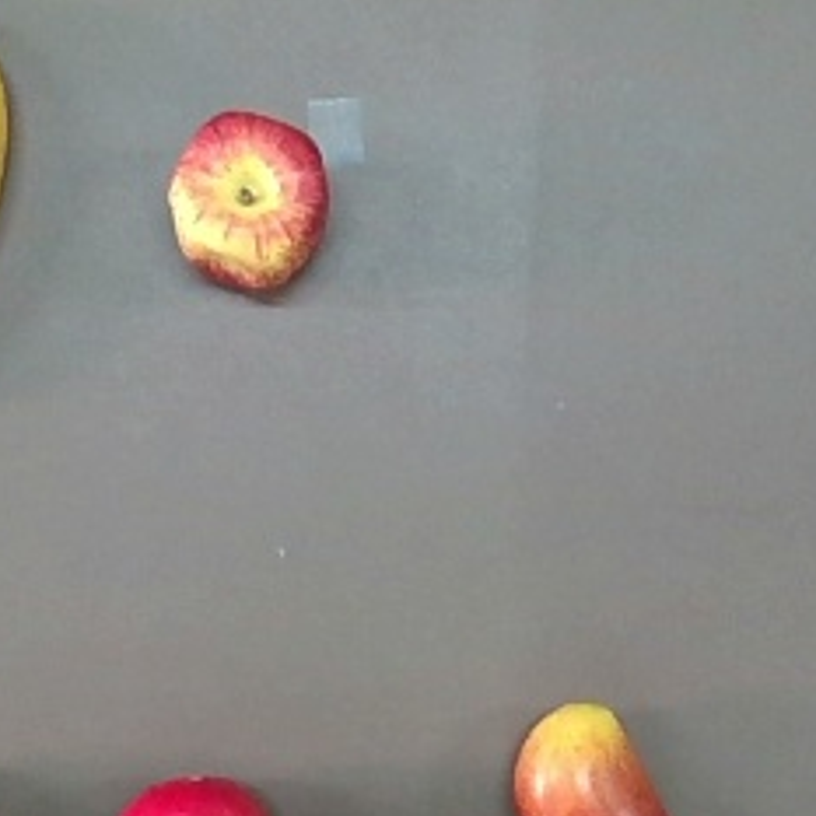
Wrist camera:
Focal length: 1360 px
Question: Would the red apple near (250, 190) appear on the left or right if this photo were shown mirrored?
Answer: right

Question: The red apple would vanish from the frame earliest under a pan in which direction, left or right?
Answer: right

